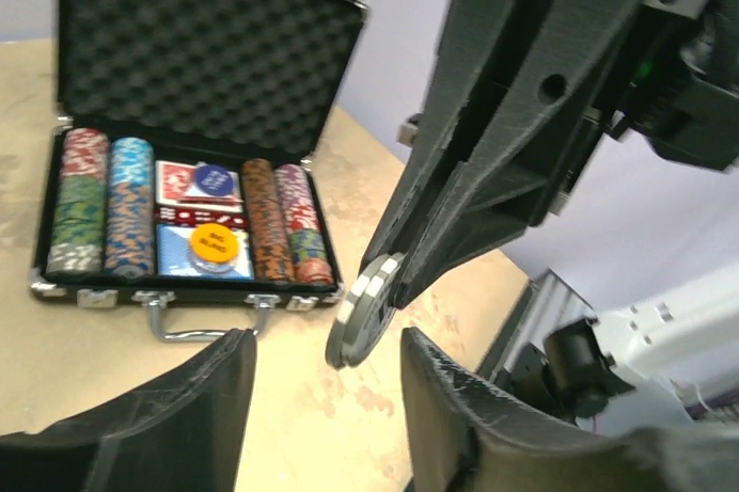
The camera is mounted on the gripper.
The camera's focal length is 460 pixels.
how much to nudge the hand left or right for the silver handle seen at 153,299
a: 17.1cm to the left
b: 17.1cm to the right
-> a
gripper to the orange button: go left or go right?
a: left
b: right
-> a
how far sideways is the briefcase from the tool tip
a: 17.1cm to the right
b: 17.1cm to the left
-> b
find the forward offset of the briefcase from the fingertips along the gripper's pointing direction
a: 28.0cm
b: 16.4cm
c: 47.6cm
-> a
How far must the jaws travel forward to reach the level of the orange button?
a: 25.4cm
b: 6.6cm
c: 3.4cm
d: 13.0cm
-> a
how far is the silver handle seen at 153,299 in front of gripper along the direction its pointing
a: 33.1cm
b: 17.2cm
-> b
